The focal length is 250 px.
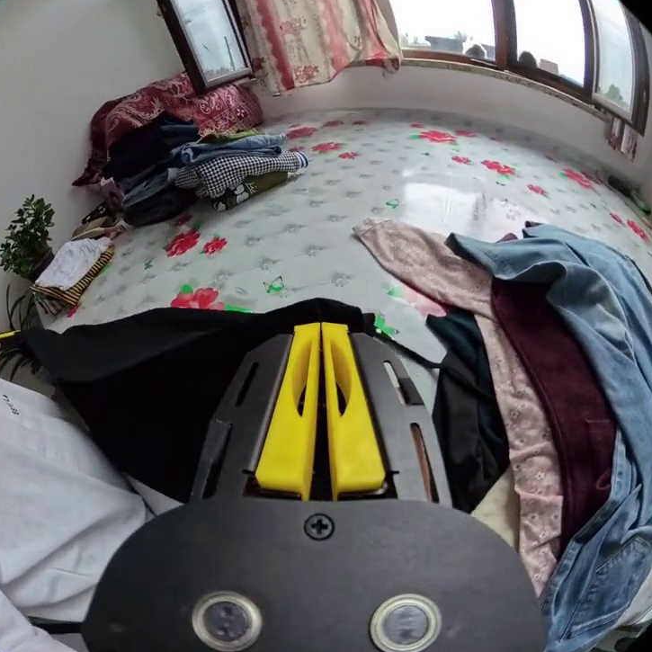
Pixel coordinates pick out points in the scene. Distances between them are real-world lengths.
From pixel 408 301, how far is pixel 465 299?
9.4 cm

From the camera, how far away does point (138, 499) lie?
0.871 feet

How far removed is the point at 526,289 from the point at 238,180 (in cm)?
73.4

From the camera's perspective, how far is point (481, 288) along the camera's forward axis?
1.211ft

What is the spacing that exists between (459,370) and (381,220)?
0.34 m

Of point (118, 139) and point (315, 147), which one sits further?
point (315, 147)

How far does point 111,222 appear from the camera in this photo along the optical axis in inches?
33.07

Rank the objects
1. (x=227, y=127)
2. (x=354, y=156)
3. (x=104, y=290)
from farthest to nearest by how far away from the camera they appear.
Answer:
(x=227, y=127)
(x=354, y=156)
(x=104, y=290)

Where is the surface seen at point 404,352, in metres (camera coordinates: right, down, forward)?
(0.116, 0.038, 0.362)

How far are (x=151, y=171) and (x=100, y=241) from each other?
0.34 m

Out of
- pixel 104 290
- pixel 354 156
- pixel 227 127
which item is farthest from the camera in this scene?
pixel 227 127

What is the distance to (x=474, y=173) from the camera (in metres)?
0.66

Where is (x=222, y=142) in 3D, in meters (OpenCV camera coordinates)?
(-0.269, -0.495, 0.537)

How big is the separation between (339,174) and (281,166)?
18.2 centimetres

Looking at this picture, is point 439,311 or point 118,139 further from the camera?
point 118,139

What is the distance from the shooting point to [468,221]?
1.692 feet

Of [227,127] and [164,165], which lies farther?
[227,127]

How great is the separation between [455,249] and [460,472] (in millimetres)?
363

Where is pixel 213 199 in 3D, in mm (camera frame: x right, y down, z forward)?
(-349, -402, 688)

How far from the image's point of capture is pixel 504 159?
2.365ft

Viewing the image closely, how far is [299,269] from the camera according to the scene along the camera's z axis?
489 millimetres

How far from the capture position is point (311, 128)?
1071mm

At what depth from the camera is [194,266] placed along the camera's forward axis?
0.56m
